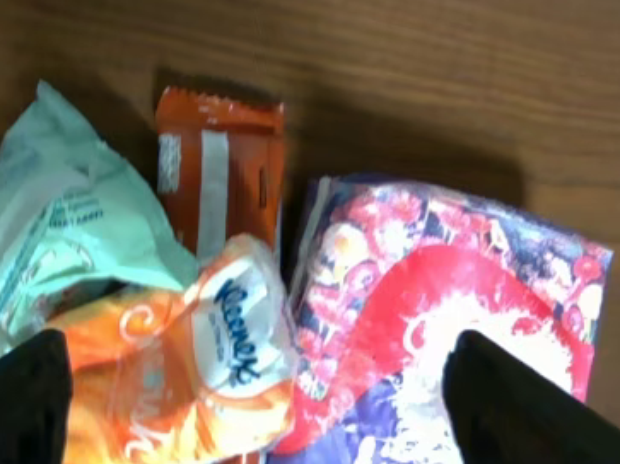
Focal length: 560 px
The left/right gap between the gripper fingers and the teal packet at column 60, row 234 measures 5.1 cm left.
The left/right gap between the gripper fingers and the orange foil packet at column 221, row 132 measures 1.2 cm left.
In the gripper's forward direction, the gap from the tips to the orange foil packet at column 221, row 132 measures 10.9 cm.
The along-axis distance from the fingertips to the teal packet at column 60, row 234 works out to 5.1 cm.
